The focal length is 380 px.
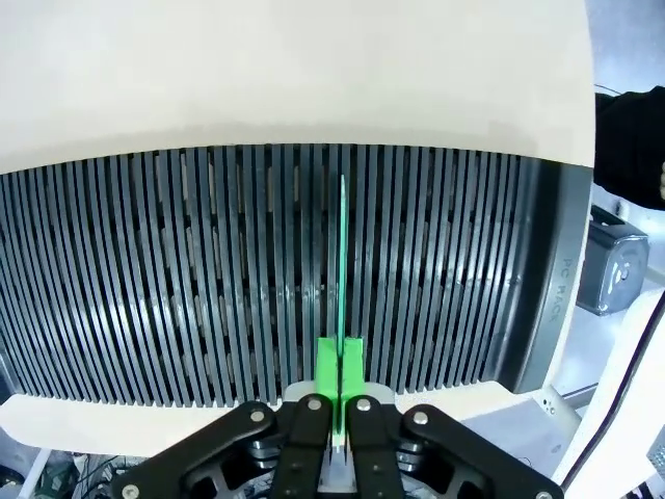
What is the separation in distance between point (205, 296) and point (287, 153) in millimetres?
99

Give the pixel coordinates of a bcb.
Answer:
(341, 259)

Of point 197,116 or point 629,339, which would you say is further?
point 629,339

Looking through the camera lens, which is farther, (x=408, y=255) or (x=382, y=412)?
(x=408, y=255)

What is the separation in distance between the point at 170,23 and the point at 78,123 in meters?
0.087

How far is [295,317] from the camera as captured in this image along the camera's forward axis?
236 millimetres

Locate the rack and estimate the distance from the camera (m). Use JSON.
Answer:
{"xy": [156, 282], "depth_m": 0.210}

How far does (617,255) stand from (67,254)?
122.7 centimetres

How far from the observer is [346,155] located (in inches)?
7.92

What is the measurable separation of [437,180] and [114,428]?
1.086 ft

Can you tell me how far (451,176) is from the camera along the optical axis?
216mm

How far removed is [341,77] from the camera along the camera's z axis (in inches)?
8.21

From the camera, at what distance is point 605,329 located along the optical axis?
1518 millimetres

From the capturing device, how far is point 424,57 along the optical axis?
0.210 m

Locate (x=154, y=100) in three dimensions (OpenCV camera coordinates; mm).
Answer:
(-110, -98, 195)

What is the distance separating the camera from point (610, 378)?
364 mm

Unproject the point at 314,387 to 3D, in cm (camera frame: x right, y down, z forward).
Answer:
(-0.6, 4.3, 12.0)

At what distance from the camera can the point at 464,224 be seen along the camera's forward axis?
0.225 m

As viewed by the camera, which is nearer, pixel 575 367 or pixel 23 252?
pixel 23 252
